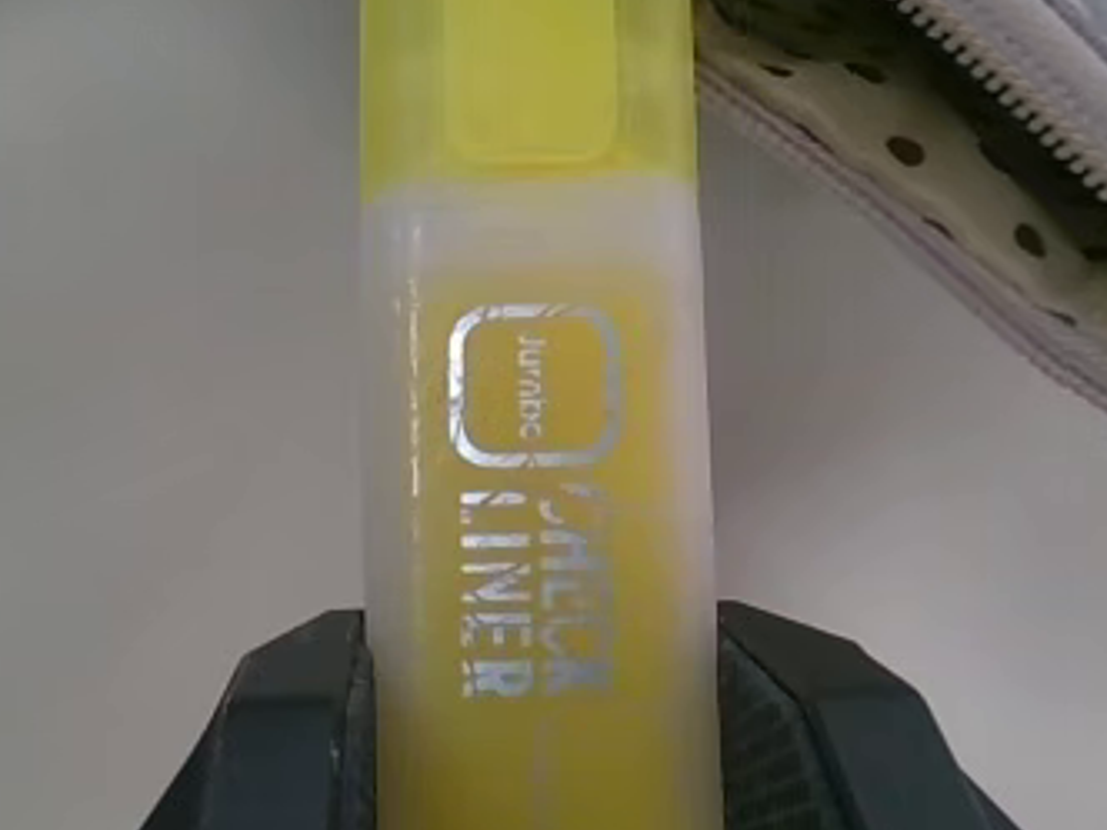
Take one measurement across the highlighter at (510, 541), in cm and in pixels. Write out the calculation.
Physical span ≈ 2.3 cm
Endpoints: (370, 544), (713, 537)
Apparent span = √((713 - 370)² + (544 - 537)²) = 343 px
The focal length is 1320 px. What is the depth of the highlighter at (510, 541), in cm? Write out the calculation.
Depth = focal length · physical span / apparent span = 1320 · 2.3 / 343 = 8.9 cm
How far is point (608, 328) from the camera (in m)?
0.088
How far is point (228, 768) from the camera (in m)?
0.071
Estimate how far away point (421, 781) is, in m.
0.085
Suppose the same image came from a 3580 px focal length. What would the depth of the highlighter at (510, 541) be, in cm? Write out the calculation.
Depth = focal length · physical span / apparent span = 3580 · 2.3 / 343 = 24.0 cm
